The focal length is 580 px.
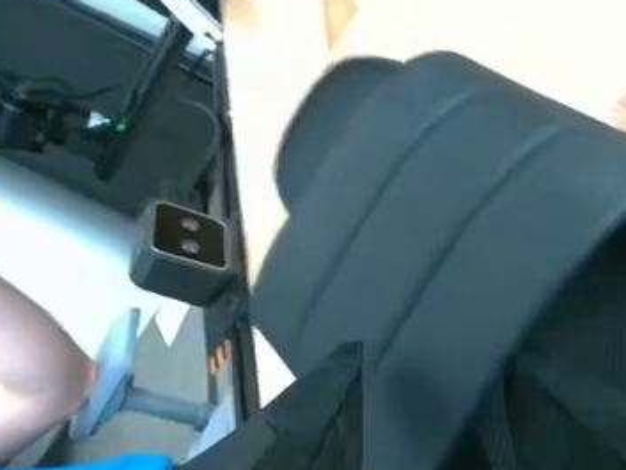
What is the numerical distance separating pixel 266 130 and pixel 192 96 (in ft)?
0.902

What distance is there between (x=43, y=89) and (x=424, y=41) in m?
0.545

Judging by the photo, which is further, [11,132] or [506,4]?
[11,132]

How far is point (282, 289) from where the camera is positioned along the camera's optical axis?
151 mm

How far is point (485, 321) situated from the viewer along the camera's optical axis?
0.334 feet

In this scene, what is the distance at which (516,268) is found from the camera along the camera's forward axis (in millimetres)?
100

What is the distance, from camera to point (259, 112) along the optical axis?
1.398 ft

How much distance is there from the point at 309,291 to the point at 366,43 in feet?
0.701

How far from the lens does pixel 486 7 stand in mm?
232

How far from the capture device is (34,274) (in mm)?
2425

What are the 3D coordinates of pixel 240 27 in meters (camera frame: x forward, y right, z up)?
(0.545, -0.064, 0.188)

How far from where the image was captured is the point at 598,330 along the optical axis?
4.73 inches

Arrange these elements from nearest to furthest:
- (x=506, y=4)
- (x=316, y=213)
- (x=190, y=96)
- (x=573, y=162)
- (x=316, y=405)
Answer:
1. (x=316, y=405)
2. (x=573, y=162)
3. (x=316, y=213)
4. (x=506, y=4)
5. (x=190, y=96)

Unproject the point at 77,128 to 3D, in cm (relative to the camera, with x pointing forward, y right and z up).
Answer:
(70.1, -26.6, 12.0)

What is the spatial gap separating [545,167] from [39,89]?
0.683 meters

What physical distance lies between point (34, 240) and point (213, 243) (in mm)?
2342

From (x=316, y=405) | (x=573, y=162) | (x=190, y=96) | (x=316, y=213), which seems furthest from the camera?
(x=190, y=96)

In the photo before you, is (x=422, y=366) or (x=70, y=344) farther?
(x=70, y=344)

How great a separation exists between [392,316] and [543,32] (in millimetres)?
135

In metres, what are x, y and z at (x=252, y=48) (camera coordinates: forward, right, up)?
(0.492, -0.048, 0.153)

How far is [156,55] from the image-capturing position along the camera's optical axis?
0.678 m

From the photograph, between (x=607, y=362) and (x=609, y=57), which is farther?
(x=609, y=57)

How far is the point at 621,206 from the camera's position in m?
0.091
